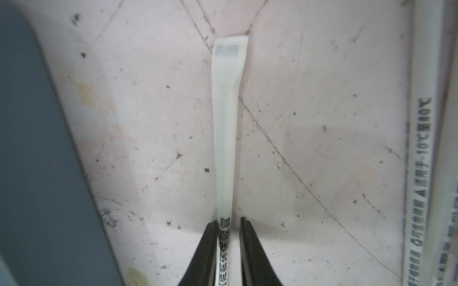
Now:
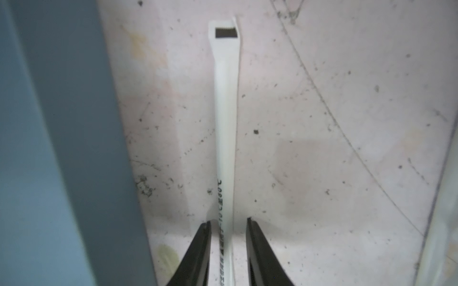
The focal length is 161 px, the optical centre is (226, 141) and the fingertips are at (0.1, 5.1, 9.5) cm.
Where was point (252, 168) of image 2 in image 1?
[206, 202]
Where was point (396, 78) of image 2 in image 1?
[343, 117]
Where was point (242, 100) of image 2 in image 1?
[190, 141]
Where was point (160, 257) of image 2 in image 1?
[131, 279]
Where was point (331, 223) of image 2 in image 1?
[289, 253]
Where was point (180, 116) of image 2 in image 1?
[133, 157]
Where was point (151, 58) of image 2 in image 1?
[100, 105]
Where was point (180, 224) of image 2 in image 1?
[145, 251]
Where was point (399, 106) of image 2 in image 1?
[349, 144]
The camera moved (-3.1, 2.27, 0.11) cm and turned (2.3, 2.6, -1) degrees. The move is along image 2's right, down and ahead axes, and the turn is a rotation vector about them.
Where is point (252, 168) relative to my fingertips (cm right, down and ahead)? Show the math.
Match in image 1: (206, 202)
Lens distortion: small
Without the rotation = (206, 202) rotated by (-2.3, -2.6, 1) degrees = (197, 210)
Parallax in x = 197 − 252 = -55 px
Pixels from centre = 197 − 226 = -29 px
Depth = (focal length × move right − pixels from centre × move ahead) ÷ parallax = (161 × (-3.1) − (-29) × 0.11) ÷ (-55) = (-499.1 − (-3.19)) ÷ (-55) = -495.91 ÷ (-55) = 9.0 cm
Right of the camera = (x − centre x) × depth ÷ focal length = (252 − 226) × 9.0 ÷ 161 = 1.5 cm
Down from the camera = (y − centre y) × depth ÷ focal length = (168 − 141) × 9.0 ÷ 161 = 1.5 cm
From the fingertips = (right, down, depth) − fingertips = (1.5, 1.5, 9.0) − (0.1, 5.1, 9.5) = (1.4, -3.6, -0.5) cm
Between the fingers? no
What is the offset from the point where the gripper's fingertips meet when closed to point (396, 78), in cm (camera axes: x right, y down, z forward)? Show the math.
Match in image 1: (343, 117)
Lens distortion: small
Without the rotation = (343, 117) rotated by (-2.3, -2.6, 1) degrees = (332, 126)
Parallax in x = 332 − 396 = -64 px
Pixels from centre = 332 − 226 = 106 px
Depth = (focal length × move right − pixels from centre × move ahead) ÷ parallax = (161 × (-3.1) − 106 × 0.11) ÷ (-64) = (-499.1 − 11.66) ÷ (-64) = -510.76 ÷ (-64) = 8.0 cm
Right of the camera ≈ 8.5 cm
Down from the camera ≈ -2.9 cm
From the fingertips = (right, down, depth) − fingertips = (8.5, -2.9, 8.0) − (0.1, 5.1, 9.5) = (8.4, -8.0, -1.5) cm
Between the fingers? no
